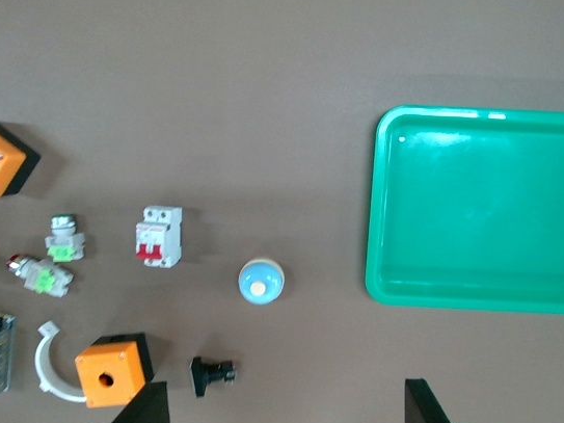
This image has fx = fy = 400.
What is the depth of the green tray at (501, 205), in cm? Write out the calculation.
Real size ~ 26.5 cm
Edges: (498, 310), (508, 110)
Apparent size = sqrt((508 - 498)**2 + (310 - 110)**2) = 200 px
Distance = focal length * real size / apparent size = 400 * 26.5 / 200 = 53.0 cm
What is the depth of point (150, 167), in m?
0.551
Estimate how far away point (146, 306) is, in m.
0.596
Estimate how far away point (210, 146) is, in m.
0.543
